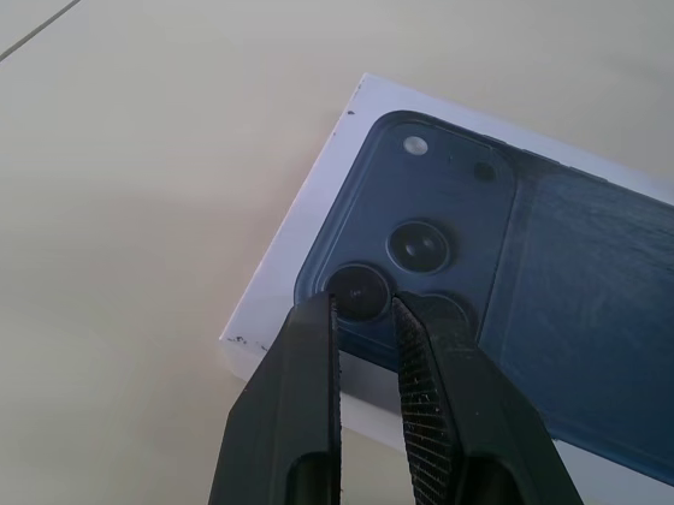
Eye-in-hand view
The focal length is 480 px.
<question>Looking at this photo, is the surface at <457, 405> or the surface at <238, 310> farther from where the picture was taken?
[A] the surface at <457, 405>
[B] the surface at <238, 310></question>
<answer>[B]</answer>
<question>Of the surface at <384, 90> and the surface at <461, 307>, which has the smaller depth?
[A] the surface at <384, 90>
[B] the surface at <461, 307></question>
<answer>[B]</answer>
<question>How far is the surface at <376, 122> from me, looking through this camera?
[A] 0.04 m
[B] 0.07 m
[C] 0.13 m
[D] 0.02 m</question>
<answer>[C]</answer>
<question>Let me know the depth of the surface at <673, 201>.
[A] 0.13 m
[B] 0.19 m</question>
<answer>[A]</answer>
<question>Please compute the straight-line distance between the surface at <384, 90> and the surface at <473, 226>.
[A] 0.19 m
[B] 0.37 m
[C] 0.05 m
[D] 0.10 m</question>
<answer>[C]</answer>
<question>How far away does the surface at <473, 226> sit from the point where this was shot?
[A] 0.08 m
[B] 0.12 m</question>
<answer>[B]</answer>
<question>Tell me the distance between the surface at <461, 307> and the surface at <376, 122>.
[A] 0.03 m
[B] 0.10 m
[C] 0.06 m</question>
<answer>[C]</answer>
